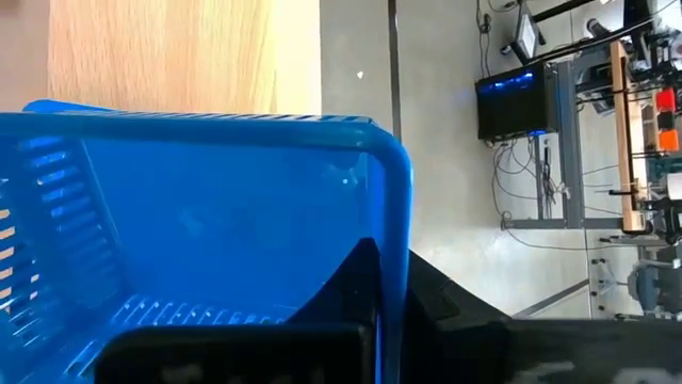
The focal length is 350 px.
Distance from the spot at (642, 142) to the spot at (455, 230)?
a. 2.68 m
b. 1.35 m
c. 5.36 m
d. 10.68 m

b

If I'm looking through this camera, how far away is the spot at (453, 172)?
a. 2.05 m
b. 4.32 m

a

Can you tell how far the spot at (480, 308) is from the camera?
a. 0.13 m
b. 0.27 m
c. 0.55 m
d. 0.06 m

d

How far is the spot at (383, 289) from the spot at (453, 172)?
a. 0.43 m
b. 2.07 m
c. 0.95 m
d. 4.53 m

b

